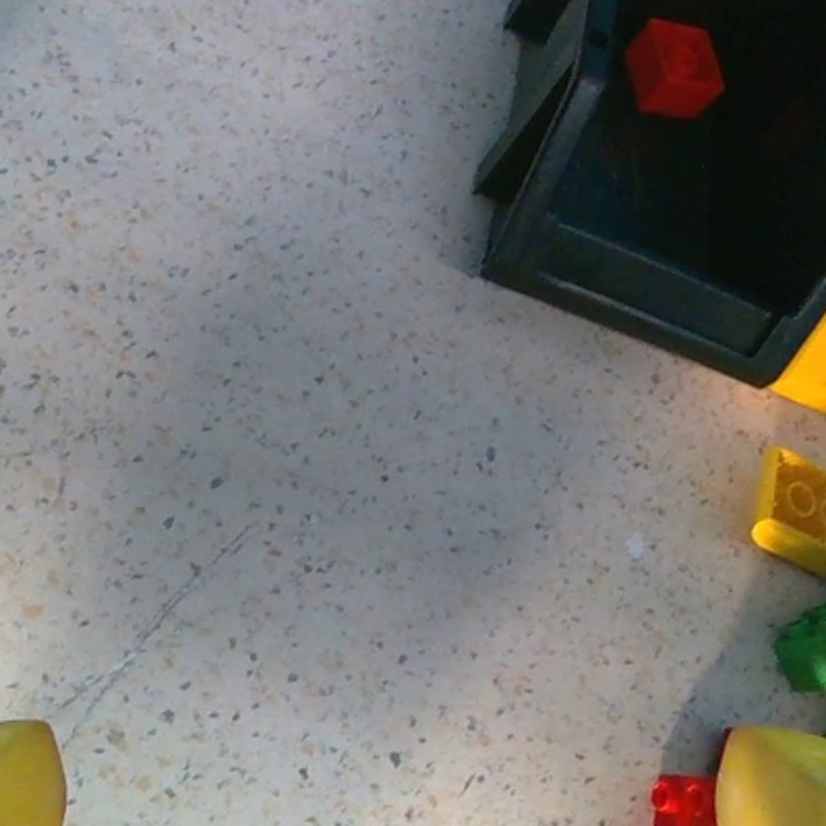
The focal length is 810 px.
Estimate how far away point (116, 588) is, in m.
0.223
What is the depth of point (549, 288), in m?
0.271
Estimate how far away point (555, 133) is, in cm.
24.4
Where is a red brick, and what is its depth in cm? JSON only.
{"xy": [675, 67], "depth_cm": 34.0}
